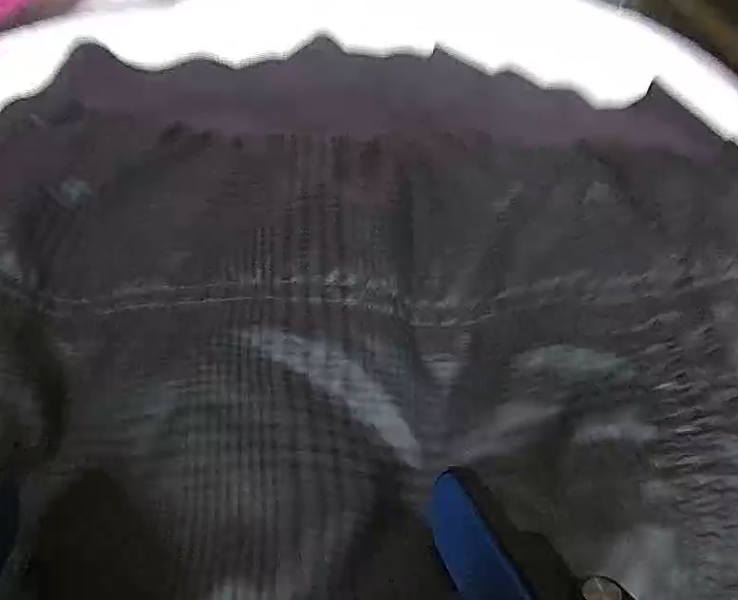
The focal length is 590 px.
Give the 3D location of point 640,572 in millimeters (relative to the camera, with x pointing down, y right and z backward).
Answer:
(66, 73, -126)

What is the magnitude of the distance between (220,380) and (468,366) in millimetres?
70

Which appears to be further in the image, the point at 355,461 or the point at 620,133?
the point at 620,133

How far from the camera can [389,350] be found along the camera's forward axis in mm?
165

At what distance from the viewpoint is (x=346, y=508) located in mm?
130

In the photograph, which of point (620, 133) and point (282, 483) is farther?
point (620, 133)

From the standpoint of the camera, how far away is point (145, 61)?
34.4cm

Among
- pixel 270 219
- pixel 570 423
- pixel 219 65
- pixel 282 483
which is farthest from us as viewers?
pixel 219 65

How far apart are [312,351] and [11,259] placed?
0.100 metres

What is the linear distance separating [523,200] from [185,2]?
353 millimetres

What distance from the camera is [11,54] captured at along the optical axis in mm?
331

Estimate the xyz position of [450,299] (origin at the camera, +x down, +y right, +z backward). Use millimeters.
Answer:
(0, 25, -181)

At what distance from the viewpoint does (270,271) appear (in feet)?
0.582

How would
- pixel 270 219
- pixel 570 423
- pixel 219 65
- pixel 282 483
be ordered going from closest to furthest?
1. pixel 282 483
2. pixel 570 423
3. pixel 270 219
4. pixel 219 65

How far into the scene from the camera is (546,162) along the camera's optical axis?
0.805 feet

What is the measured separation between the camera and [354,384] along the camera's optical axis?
0.156m

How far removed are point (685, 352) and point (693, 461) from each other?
0.042 m

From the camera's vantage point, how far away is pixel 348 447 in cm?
14.2

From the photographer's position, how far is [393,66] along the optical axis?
326 mm

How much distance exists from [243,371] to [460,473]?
68 millimetres

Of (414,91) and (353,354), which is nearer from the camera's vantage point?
(353,354)

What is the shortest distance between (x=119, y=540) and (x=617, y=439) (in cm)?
13.0

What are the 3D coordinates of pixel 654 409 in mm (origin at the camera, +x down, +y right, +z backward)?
(30, 86, -156)
